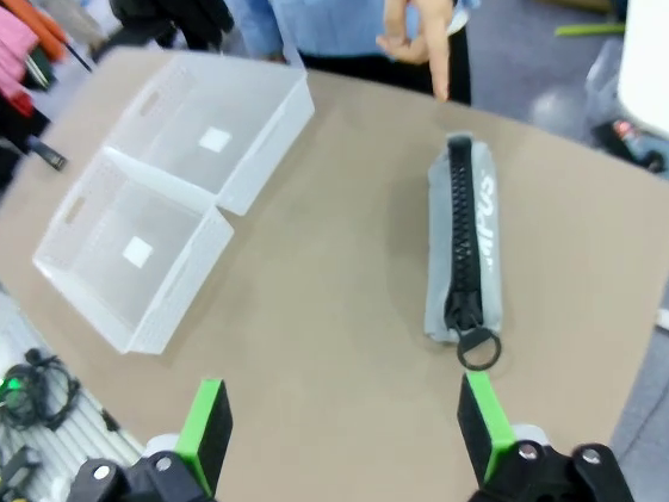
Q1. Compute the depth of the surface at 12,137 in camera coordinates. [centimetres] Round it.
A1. Close to 158 centimetres.

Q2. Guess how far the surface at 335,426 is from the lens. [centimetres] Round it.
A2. The surface at 335,426 sits about 43 centimetres away.

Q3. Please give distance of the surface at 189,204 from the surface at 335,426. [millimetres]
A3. I'd say 354 millimetres.

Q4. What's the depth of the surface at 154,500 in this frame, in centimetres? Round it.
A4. Depth: 9 centimetres.

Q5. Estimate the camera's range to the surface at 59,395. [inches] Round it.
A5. Roughly 28 inches.

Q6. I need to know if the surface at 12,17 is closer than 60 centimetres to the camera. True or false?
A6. false

